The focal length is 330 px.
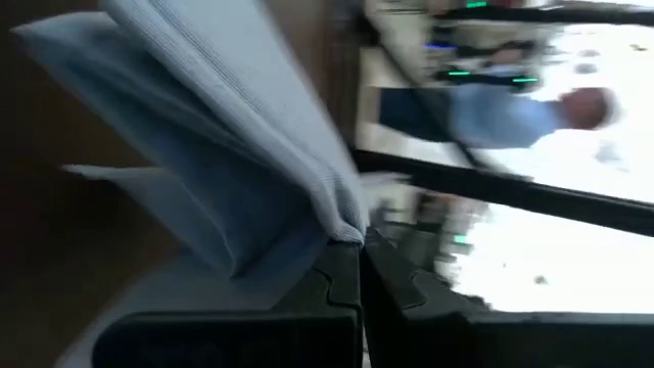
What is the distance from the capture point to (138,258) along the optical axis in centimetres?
20.3

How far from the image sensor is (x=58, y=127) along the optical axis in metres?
0.15

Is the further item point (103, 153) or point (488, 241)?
point (488, 241)

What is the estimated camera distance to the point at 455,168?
501 millimetres

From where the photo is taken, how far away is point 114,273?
188mm

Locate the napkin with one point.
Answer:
[225,153]

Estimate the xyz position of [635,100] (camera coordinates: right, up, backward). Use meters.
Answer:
(1.672, 0.471, -1.790)

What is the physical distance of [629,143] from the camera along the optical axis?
179.6cm

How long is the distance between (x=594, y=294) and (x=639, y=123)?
3.684ft

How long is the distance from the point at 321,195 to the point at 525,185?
44.5 cm

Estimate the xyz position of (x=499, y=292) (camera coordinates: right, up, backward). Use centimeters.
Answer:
(117.7, -73.4, -227.7)

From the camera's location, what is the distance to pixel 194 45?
0.274 ft

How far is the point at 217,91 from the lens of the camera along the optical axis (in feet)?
0.29

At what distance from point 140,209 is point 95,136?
51mm

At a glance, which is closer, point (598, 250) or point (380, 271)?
point (380, 271)

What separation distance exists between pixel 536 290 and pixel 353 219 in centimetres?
265.3

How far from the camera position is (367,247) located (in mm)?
89

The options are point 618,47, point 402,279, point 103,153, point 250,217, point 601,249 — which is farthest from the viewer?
point 601,249
